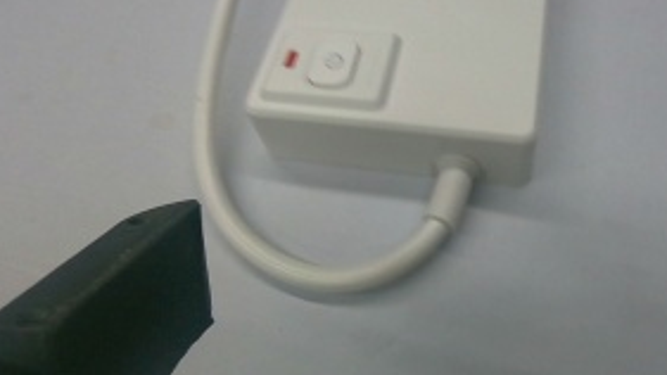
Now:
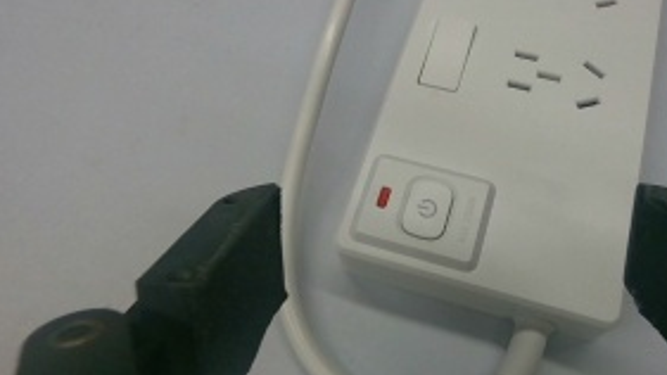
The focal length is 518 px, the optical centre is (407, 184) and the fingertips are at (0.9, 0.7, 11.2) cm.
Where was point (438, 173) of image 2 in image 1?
[344, 33]
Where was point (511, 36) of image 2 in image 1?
out of view
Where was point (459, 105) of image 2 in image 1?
out of view
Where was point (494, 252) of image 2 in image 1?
[405, 92]
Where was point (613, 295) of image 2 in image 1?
[527, 111]
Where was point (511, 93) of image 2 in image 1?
out of view
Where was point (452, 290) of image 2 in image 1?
[365, 136]
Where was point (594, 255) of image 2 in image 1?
[506, 79]
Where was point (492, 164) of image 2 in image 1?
[397, 21]
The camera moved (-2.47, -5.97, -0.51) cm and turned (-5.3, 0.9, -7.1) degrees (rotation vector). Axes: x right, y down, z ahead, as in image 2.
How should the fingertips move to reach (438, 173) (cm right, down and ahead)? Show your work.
In image 1: (344, 33)
Lens distortion: small
Corrected for the turn = (344, 33) rotated by (5.3, -0.9, 7.1) degrees = (356, -28)
Disparity in y = -28 − 173 = -201 px
Pixels from centre = -28 − 184 = -212 px
Depth = (focal length × move down − pixels from centre × move ahead) / disparity = (518 × (-5.97) − (-212) × (-0.51)) / (-201) = (-3092.46 − 108.12) / (-201) = -3200.58 / (-201) = 15.9 cm
Right of the camera = (x − centre x) × depth / focal length = (438 − 407) × 15.9 / 518 = 1.0 cm
Down from the camera = (y − centre y) × depth / focal length = (173 − 184) × 15.9 / 518 = -0.3 cm
Offset = (right, down, depth) − fingertips = (1.0, -0.3, 15.9) − (0.9, 0.7, 11.2) = (0.1, -1.0, 4.7) cm
Between the fingers? no
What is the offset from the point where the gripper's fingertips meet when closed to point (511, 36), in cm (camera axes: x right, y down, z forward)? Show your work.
In image 1: out of view, so can't triangulate
Estimated depth ≈ 18.2 cm
Right of the camera = (x − centre x) × depth / focal length = (511 − 407) × 18.2 / 518 = 3.7 cm
Down from the camera = (y − centre y) × depth / focal length = (36 − 184) × 18.2 / 518 = -5.2 cm
Offset = (right, down, depth) − fingertips = (3.7, -5.2, 18.2) − (0.9, 0.7, 11.2) = (2.8, -5.9, 7.0) cm
Between the fingers? no
